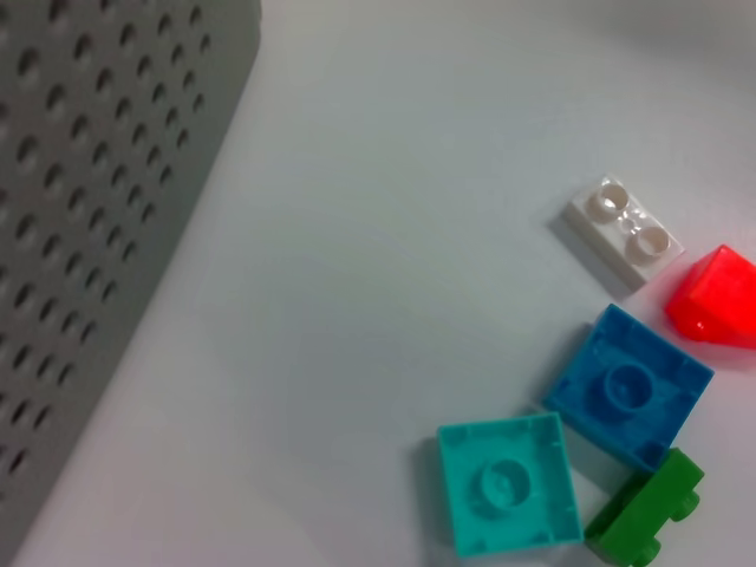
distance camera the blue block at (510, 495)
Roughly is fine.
Approximately 18 centimetres.

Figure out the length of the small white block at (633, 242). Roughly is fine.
Approximately 3 centimetres.

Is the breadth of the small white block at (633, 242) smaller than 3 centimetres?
Yes.

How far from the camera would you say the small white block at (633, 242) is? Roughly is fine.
Approximately 20 centimetres.

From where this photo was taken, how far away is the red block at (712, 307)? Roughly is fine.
Approximately 19 centimetres.

